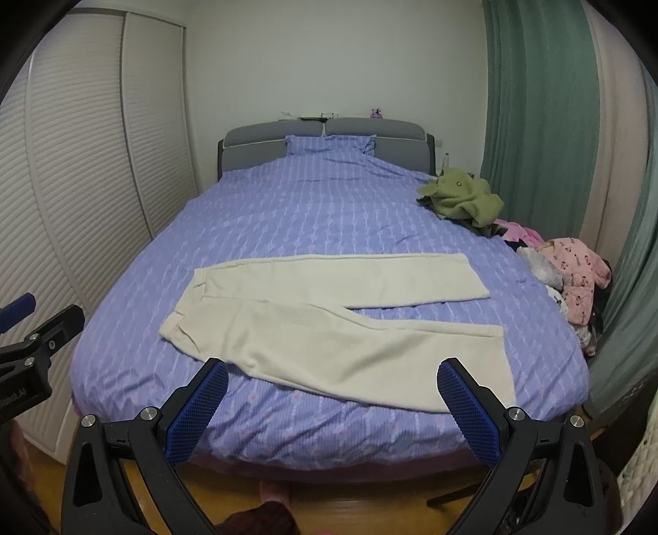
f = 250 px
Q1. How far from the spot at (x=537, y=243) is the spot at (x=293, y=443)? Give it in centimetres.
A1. Best guess: 180.8 cm.

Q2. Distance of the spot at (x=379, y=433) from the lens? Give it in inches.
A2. About 16.7 in.

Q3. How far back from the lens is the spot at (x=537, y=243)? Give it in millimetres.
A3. Its depth is about 1294 mm.

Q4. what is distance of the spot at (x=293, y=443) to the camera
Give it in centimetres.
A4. The depth is 43.2 cm.

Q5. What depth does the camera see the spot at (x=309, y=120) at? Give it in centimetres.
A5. The camera is 185.7 cm from the spot at (x=309, y=120).

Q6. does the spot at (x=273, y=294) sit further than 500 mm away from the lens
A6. yes

